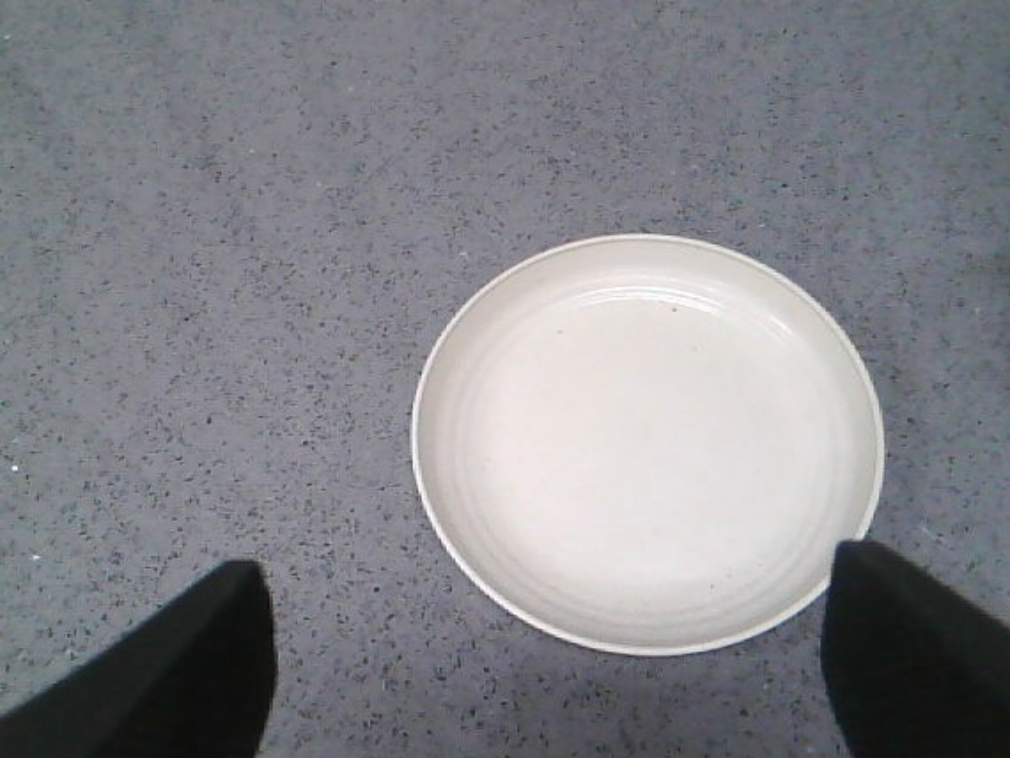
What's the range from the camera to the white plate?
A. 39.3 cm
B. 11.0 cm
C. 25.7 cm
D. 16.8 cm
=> A
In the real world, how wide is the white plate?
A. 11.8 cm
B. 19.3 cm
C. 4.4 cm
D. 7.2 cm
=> B
